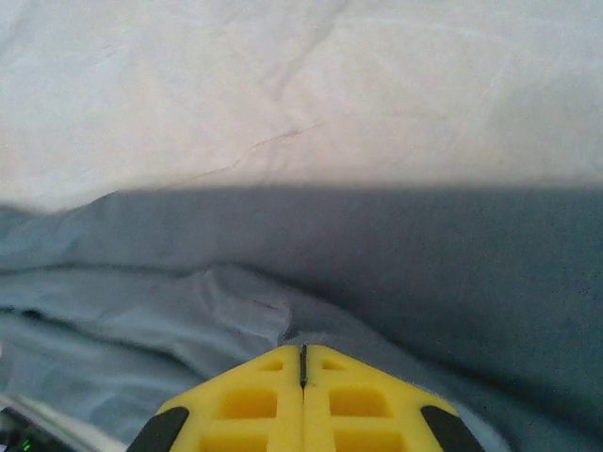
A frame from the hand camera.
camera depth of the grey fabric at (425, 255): 6 inches.
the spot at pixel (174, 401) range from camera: 3 inches.
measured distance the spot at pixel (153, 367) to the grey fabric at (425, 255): 8 inches.
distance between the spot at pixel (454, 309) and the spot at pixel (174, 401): 4 inches.
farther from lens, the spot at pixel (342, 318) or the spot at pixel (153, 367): The spot at pixel (153, 367).
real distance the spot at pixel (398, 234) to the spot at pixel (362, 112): 2 inches.
